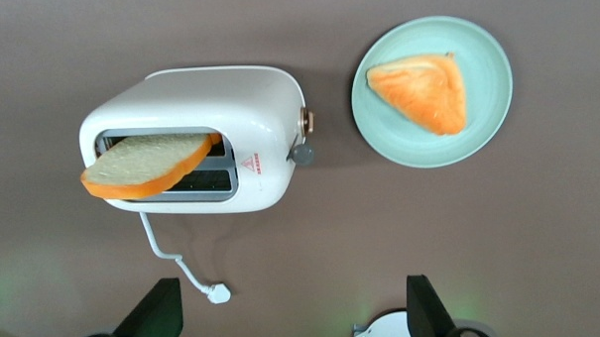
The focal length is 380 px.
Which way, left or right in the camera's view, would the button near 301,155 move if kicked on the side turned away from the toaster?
left

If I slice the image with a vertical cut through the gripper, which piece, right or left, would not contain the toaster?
right

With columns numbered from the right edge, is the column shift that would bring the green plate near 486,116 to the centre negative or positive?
positive

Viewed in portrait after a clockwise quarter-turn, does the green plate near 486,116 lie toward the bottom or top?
bottom

